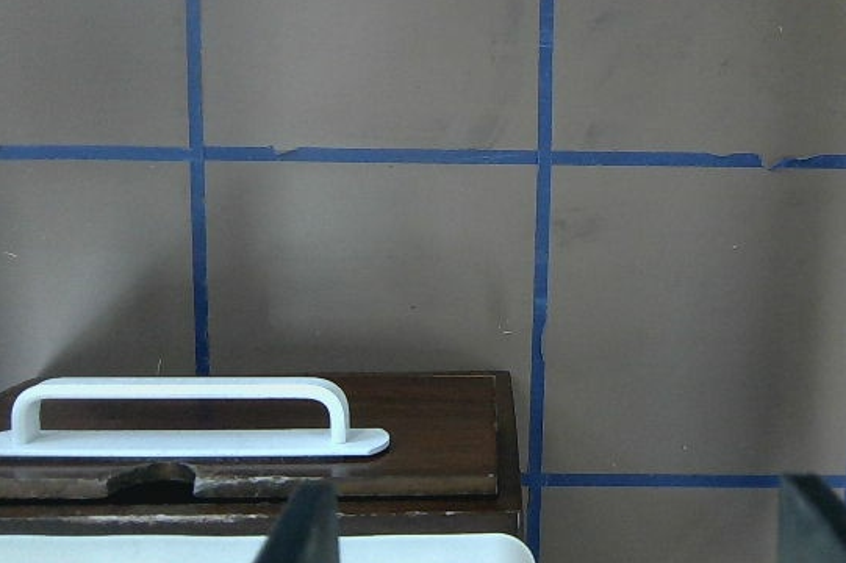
> Is the fingertip distance to the handle near [24, 438] shorter than 77 centimetres? True or false?
True
